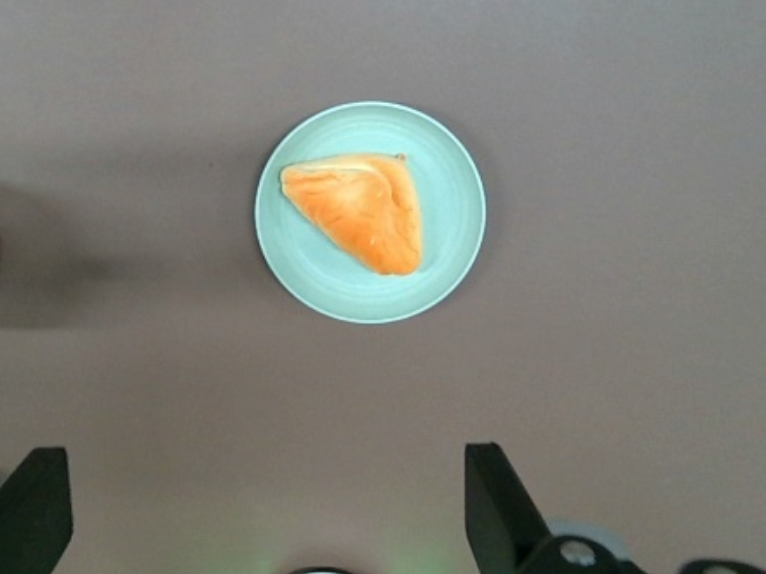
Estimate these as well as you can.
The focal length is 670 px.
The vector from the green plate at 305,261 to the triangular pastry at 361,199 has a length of 0.089 meters.
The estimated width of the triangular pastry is 0.099 meters.
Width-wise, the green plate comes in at 0.199 meters.
